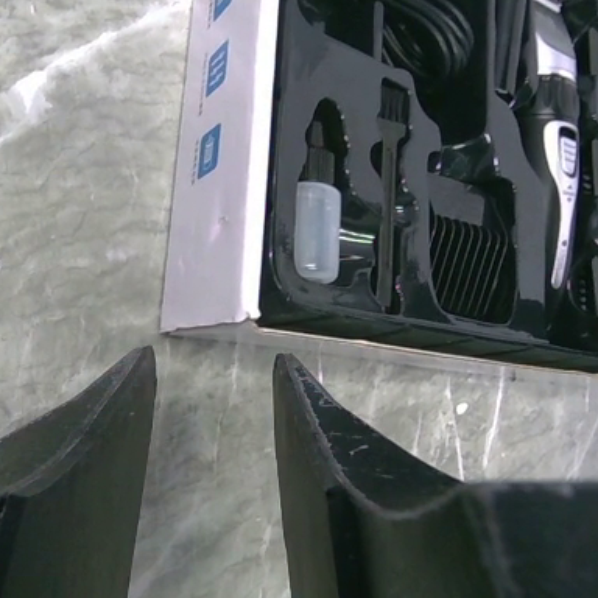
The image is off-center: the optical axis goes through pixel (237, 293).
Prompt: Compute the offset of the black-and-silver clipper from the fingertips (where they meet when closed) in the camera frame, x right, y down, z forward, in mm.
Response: (146, -91, 123)

